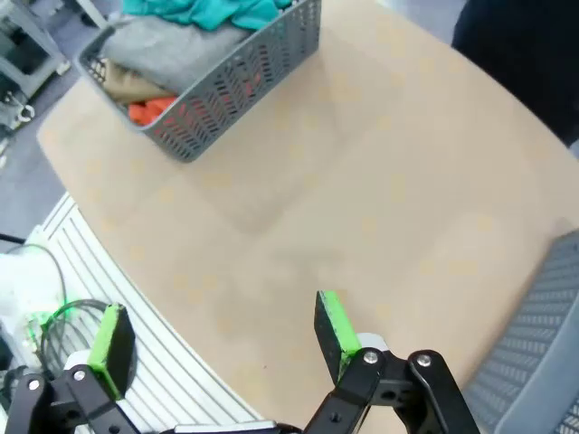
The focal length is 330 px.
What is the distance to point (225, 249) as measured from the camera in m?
0.394

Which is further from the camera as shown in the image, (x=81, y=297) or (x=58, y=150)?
(x=81, y=297)

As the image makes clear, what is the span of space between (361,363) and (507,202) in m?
0.390

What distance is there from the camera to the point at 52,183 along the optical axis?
4.673ft

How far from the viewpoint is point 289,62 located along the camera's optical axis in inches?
15.90

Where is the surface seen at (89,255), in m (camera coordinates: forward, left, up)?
(0.566, 0.398, -0.062)

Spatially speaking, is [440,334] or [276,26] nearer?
[276,26]

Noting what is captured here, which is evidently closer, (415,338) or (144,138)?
(415,338)

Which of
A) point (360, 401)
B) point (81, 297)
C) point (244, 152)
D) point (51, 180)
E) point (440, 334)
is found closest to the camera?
point (360, 401)

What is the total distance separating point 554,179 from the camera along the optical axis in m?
0.367

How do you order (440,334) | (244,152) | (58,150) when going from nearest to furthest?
(440,334) → (244,152) → (58,150)

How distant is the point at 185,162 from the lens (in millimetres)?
406

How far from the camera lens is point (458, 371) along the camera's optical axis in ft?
1.106

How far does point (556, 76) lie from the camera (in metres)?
0.348

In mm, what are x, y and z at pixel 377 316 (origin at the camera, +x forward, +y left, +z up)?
(361, -102, -107)

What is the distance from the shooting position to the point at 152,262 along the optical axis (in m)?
0.401

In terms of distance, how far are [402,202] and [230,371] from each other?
292 millimetres

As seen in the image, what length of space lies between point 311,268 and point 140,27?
1.113 ft

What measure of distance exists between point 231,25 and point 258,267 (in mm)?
285

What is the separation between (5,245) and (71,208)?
1474 mm

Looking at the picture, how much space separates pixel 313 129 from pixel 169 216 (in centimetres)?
21.8

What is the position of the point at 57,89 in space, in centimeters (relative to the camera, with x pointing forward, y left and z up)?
(155.8, 145.0, 84.3)

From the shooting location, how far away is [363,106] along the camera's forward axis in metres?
0.413
